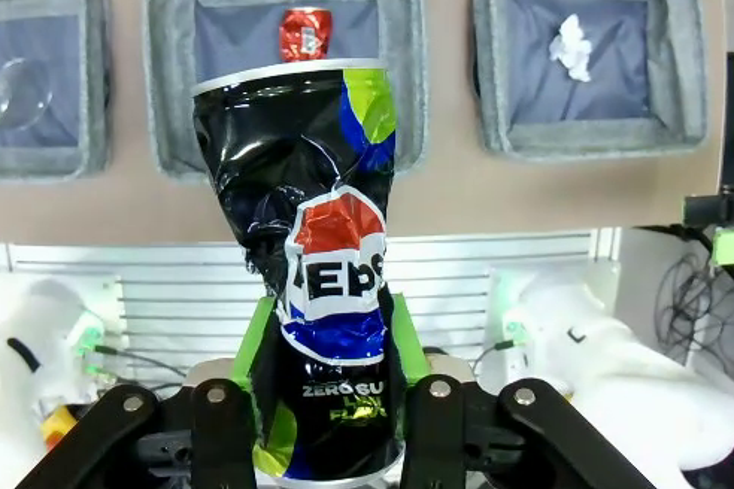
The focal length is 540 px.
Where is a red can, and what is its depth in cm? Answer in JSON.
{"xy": [305, 26], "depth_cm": 54.8}
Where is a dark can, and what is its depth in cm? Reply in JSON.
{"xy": [296, 137], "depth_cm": 11.9}
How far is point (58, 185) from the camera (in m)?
0.635
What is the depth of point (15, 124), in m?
0.567
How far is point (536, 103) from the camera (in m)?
0.603
